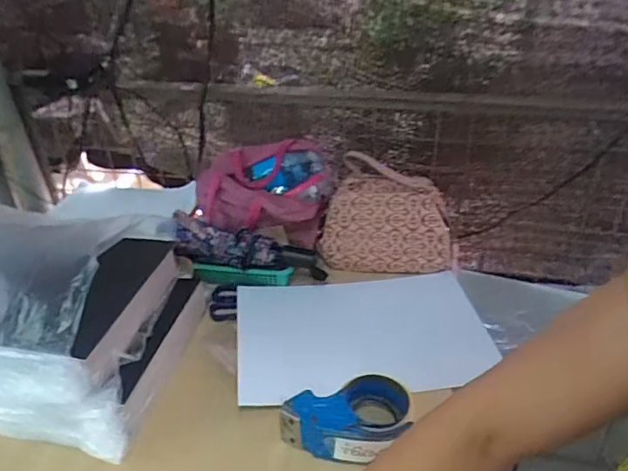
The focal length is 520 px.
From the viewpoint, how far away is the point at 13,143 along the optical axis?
42.08 inches

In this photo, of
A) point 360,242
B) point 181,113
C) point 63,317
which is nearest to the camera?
point 63,317

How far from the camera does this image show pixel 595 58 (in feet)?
3.47

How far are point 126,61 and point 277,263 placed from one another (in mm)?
556

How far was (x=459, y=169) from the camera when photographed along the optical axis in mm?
1064

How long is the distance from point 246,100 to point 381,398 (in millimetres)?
638

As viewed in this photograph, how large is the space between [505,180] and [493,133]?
0.393 ft

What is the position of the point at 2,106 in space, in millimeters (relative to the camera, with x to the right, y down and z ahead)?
(-629, -261, 1045)

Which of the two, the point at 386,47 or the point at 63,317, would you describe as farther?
the point at 386,47

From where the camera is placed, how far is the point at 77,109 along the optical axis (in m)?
1.08

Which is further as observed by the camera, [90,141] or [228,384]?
[90,141]

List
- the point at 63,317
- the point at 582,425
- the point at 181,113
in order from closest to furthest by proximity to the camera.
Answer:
the point at 582,425 < the point at 63,317 < the point at 181,113

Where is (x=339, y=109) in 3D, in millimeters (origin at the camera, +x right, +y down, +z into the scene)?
(50, -242, 996)

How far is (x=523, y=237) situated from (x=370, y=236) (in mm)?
384

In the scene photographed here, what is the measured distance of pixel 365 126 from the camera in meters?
1.02

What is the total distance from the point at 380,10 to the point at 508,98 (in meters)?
0.31

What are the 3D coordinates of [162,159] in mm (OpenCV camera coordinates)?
(-333, -167, 1137)

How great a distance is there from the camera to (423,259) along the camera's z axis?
950 millimetres

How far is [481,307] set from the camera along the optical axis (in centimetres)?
97.2

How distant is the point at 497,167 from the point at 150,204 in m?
0.74

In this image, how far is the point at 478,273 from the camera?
1.10 m

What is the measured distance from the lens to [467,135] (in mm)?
1024

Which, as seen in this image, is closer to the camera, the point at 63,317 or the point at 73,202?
the point at 63,317
